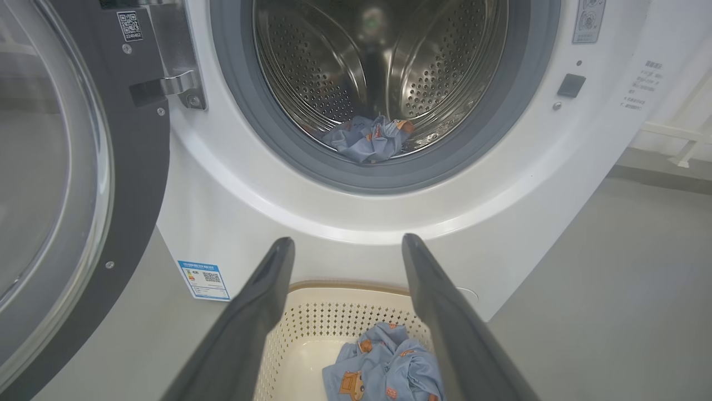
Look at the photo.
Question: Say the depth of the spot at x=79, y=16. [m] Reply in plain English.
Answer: The spot at x=79, y=16 appears at a camera distance of 0.164 metres.

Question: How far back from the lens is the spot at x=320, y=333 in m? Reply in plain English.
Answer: The picture puts the spot at x=320, y=333 at a depth of 0.484 metres.

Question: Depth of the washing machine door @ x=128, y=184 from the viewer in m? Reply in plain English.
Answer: From where the picture was taken, the washing machine door @ x=128, y=184 is about 0.230 metres away.

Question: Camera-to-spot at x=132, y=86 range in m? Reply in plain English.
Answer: The depth of the spot at x=132, y=86 is 0.215 metres.

